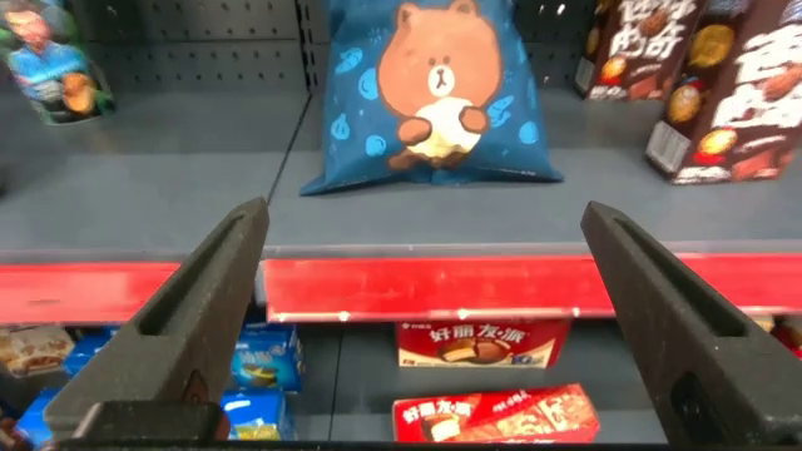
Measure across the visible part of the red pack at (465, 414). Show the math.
Real span ~ 23.8 cm
Edges: (394, 414), (595, 414)
Span in pixels = 595 - 394 = 201 px
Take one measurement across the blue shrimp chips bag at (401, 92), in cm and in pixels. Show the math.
Real span ~ 14.9 cm
Edges: (326, 96), (534, 85)
Span in pixels = sqrt((534 - 326)**2 + (96 - 85)**2) = 208 px
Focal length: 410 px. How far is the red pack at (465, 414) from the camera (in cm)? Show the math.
Depth = focal length * real span / span in pixels = 410 * 23.8 / 201 = 48.5 cm
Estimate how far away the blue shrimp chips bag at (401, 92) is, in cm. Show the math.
Depth = focal length * real span / span in pixels = 410 * 14.9 / 208 = 29.4 cm
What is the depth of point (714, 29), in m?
0.28
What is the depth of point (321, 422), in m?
0.59
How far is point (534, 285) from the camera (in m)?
0.28
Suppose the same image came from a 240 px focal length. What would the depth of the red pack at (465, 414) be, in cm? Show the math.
Depth = focal length * real span / span in pixels = 240 * 23.8 / 201 = 28.4 cm
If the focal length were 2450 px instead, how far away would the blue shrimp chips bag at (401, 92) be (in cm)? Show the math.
Depth = focal length * real span / span in pixels = 2450 * 14.9 / 208 = 175.5 cm
